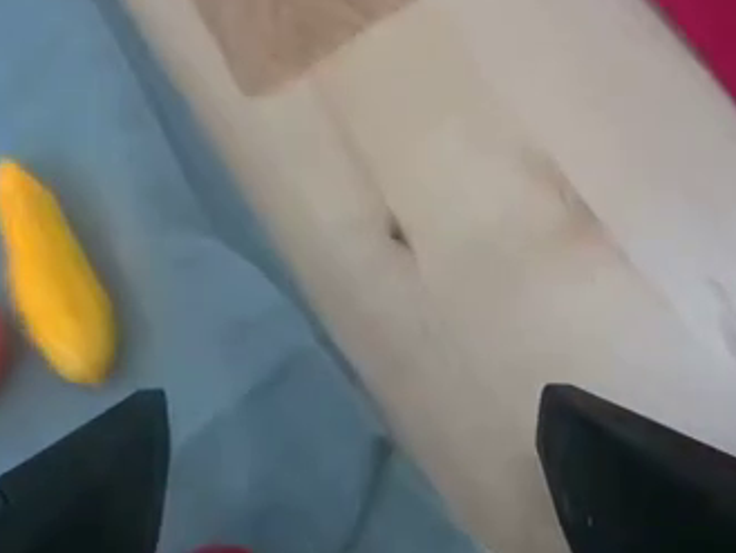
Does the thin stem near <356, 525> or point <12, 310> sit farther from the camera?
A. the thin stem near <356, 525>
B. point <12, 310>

B

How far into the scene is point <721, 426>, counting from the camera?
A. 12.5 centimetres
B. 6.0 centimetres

A

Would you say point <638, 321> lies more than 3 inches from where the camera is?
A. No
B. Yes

B

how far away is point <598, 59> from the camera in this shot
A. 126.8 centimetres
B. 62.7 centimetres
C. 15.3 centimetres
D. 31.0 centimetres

C

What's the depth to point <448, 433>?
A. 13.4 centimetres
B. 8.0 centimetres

A

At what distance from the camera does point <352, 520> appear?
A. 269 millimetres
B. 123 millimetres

B

